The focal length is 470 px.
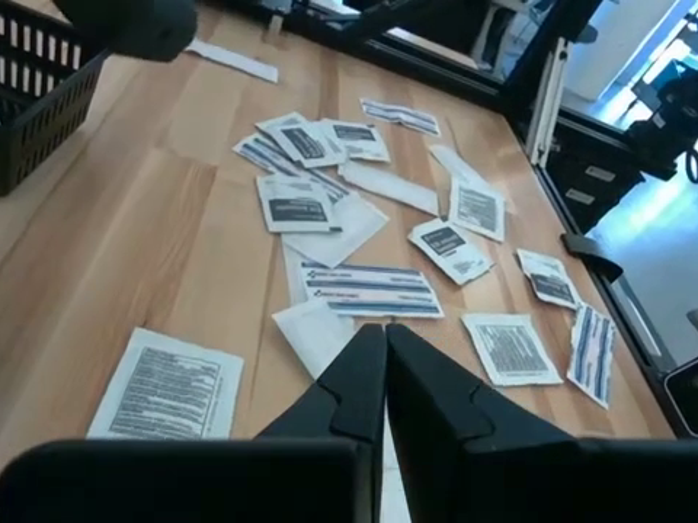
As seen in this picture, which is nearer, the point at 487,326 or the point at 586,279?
the point at 487,326

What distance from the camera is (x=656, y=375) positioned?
33.4 cm

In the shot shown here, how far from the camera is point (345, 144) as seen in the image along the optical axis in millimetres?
401

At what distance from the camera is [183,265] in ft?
0.82

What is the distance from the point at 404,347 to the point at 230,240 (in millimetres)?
205

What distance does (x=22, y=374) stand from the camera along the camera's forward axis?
0.601ft

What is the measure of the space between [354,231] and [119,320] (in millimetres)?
162

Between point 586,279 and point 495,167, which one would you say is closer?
point 586,279

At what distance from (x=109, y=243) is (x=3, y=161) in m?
0.06

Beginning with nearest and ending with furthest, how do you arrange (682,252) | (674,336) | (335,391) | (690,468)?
1. (690,468)
2. (335,391)
3. (674,336)
4. (682,252)

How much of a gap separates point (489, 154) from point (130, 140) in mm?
362

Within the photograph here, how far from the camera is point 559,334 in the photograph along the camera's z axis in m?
0.33

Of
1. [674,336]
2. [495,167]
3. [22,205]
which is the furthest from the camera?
[674,336]

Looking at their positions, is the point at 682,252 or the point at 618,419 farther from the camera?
the point at 682,252

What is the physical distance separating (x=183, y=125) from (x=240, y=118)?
0.166ft

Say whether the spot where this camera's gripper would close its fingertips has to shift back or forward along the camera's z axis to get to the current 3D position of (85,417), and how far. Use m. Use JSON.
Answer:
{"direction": "forward", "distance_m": 0.071}

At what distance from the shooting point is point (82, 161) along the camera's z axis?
276mm

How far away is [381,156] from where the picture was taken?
411 millimetres

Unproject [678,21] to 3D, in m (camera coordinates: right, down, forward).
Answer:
(2.451, -1.791, 3.510)

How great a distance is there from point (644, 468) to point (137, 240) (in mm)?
256

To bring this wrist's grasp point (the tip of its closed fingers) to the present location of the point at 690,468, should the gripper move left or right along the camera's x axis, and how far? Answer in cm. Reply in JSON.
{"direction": "right", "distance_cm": 1.7}

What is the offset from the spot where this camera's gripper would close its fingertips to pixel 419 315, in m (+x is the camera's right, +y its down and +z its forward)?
(0.035, 0.013, 0.181)

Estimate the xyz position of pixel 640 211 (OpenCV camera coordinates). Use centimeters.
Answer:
(179.0, -30.8, 289.0)

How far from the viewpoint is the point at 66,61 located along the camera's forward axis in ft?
0.91

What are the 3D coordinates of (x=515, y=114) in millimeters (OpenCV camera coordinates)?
(214, -189, 606)

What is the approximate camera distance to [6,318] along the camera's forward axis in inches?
7.70

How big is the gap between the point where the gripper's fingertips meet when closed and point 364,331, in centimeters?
1.1
